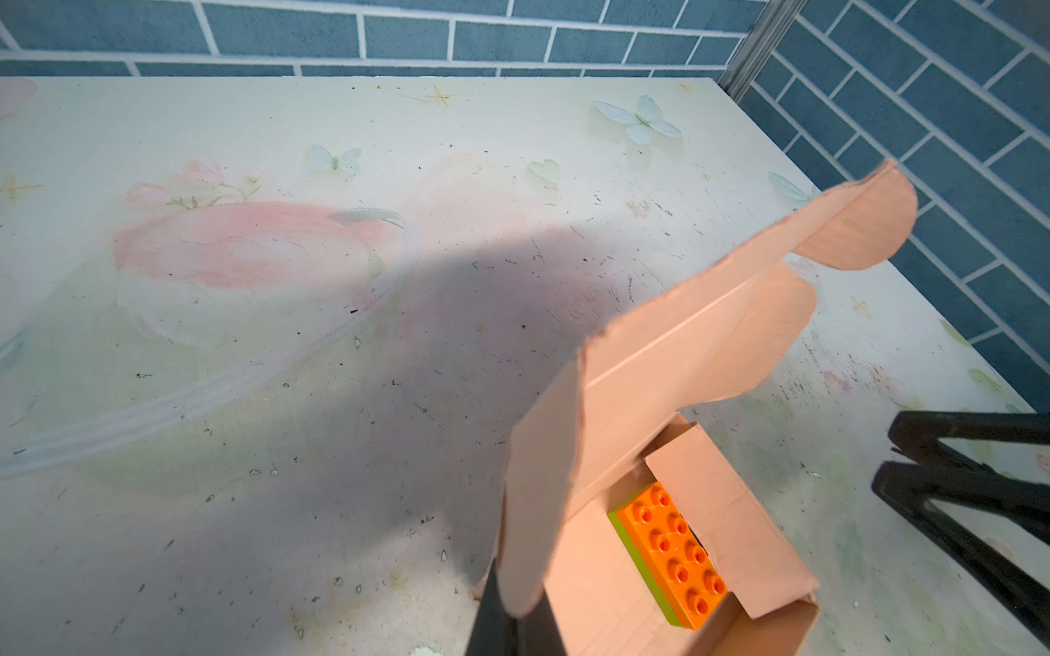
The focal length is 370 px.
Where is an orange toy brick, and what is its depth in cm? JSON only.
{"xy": [687, 586], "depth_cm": 20.1}
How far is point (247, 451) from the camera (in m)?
0.201
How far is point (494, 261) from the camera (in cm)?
30.5
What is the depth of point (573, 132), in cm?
42.1
